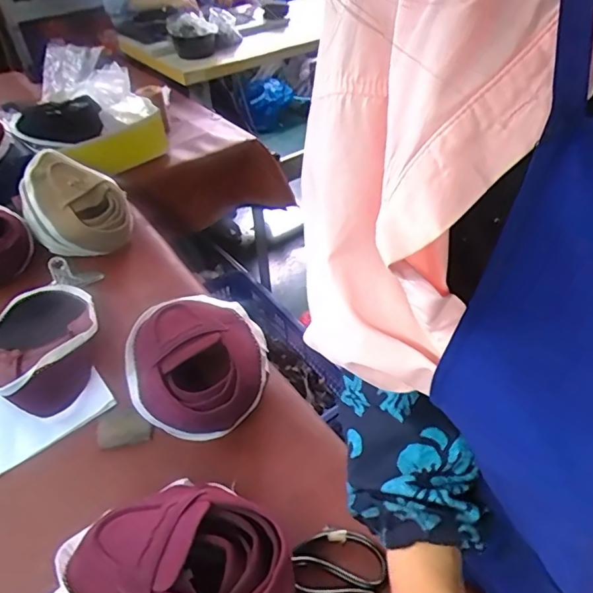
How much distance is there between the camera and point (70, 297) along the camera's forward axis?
2.791 feet

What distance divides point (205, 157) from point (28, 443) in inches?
35.03

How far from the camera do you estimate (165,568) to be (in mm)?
425

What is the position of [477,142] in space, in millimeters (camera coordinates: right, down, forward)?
(67, -57, 184)

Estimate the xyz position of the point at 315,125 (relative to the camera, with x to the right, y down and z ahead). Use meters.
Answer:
(0.010, -0.084, 0.246)

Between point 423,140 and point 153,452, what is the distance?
55.9cm

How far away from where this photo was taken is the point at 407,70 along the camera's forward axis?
0.19 m

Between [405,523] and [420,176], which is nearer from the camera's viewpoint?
[420,176]

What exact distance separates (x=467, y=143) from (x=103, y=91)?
1.29 m

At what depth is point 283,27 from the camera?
2160 millimetres

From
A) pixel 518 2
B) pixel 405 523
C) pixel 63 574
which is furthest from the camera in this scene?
pixel 63 574

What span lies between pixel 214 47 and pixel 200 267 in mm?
872

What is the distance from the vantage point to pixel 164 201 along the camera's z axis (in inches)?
46.40

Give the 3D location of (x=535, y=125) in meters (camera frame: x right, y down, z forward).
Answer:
(0.088, -0.063, 0.183)

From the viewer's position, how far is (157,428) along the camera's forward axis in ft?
2.13

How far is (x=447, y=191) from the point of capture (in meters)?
0.18

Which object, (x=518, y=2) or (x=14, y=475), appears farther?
(x=14, y=475)

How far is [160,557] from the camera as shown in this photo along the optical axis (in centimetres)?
43.5

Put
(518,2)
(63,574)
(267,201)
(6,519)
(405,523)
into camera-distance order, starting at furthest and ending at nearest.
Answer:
(267,201) → (6,519) → (63,574) → (405,523) → (518,2)

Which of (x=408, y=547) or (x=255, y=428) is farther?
(x=255, y=428)

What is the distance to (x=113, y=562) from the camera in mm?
446

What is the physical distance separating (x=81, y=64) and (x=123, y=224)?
88.3 cm

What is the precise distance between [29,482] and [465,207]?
630 mm
